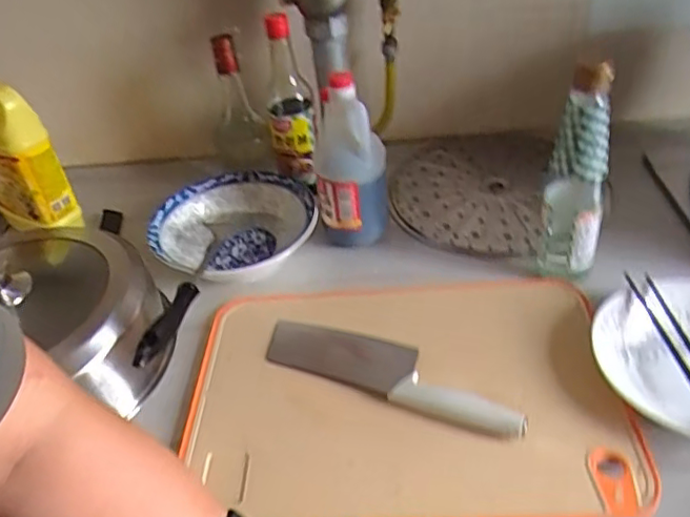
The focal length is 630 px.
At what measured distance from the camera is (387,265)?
32.29 inches

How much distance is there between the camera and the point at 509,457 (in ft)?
1.835

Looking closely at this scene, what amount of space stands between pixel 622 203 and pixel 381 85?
1.410 ft

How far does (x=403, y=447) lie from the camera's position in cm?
58.3

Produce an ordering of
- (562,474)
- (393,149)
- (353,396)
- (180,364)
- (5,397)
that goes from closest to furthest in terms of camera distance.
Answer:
1. (5,397)
2. (562,474)
3. (353,396)
4. (180,364)
5. (393,149)

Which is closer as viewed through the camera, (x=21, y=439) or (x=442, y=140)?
(x=21, y=439)

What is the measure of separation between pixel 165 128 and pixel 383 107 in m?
0.354

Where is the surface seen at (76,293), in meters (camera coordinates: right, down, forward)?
(-0.327, 0.043, 0.764)

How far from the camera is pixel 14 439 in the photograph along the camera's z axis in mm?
317

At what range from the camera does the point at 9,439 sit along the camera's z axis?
0.316 meters

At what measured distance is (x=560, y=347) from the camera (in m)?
0.655

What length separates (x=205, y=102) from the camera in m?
0.930

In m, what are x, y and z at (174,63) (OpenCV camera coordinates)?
(-0.251, -0.287, 0.922)

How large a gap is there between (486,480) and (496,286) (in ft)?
0.861

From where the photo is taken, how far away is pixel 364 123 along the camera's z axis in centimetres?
72.8

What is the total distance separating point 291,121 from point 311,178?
0.290 ft

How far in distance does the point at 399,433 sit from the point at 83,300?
41.7cm

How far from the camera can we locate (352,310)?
72.5cm

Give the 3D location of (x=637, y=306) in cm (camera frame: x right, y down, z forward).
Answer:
(30.8, 5.0, 65.9)

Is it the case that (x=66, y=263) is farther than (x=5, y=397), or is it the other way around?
(x=66, y=263)

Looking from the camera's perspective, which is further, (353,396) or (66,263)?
(66,263)

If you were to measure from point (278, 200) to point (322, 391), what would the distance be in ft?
1.034

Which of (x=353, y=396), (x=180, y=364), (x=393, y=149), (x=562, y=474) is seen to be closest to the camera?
(x=562, y=474)
